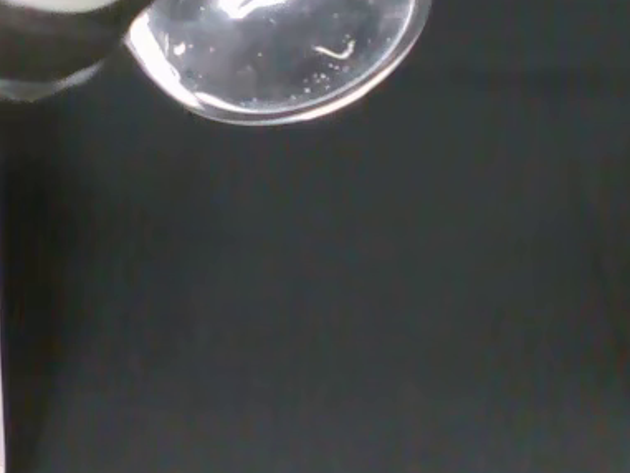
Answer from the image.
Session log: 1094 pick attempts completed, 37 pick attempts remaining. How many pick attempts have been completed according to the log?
1094 pick attempts
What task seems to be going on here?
Handling a clear, rounded object
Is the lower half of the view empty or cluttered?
Empty
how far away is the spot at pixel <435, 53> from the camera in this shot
~64.1 cm
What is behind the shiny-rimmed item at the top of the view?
A plain dark grey surface is behind it.
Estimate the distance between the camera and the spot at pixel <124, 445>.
~44.4 cm
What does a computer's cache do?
It keeps frequently used data close at hand so it can be accessed faster.
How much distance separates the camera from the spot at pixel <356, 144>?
~58.1 cm
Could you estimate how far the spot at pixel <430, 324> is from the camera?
~49.1 cm
